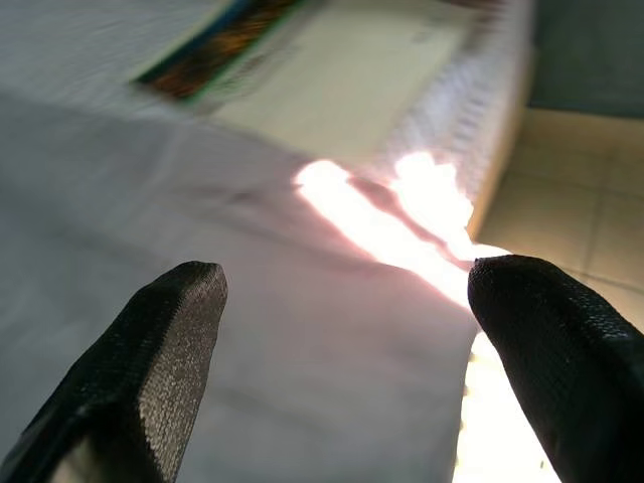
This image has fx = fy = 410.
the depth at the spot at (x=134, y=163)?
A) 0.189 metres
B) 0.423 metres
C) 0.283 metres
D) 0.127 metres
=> C
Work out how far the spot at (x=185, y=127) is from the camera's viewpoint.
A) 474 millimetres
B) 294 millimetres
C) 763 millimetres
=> B
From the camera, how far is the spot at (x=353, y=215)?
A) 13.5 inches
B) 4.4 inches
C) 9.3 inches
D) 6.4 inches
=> C
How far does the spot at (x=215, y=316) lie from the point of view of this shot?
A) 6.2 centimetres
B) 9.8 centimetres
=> B
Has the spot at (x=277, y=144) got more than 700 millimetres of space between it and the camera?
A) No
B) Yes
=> A
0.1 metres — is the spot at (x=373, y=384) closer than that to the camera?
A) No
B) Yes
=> A
